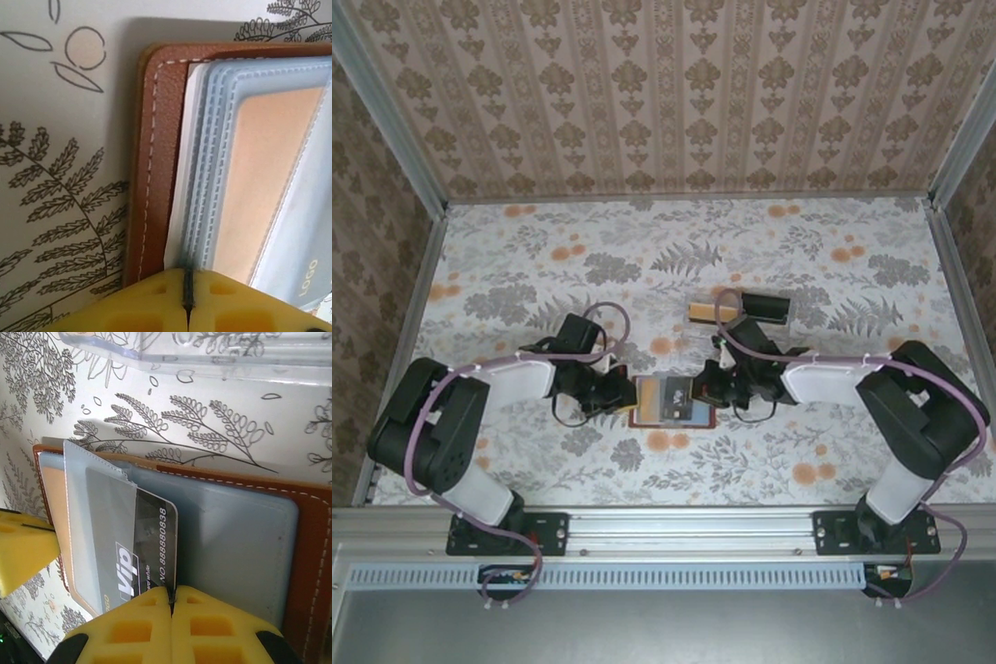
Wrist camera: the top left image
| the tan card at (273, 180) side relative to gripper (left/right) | Right |
